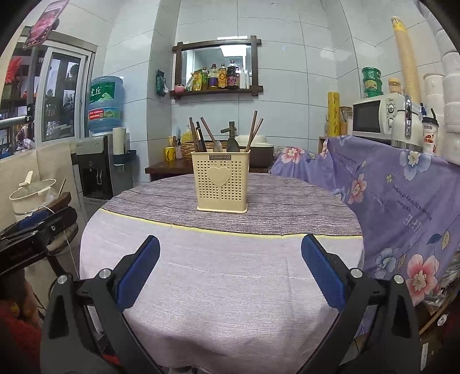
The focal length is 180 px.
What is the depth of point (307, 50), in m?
1.107
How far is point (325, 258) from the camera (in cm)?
7.7
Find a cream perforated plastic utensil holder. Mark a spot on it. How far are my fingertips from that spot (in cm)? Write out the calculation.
Where the fingertips would meet: at (231, 234), depth ~ 12.9 cm
Cream perforated plastic utensil holder: at (221, 173), depth ~ 42.0 cm
Ahead = object depth - fingertip depth = 42.0 - 12.9 = 29.1 cm
Right of the fingertips ~ -2.3 cm
Down from the fingertips ~ -6.6 cm
Distance = sqrt(ahead**2 + right**2 + down**2) = sqrt(29.1**2 + (-2.3)**2 + (-6.6)**2) = 29.9 cm
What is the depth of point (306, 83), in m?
1.212
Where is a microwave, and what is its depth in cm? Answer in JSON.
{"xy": [374, 114], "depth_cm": 66.7}
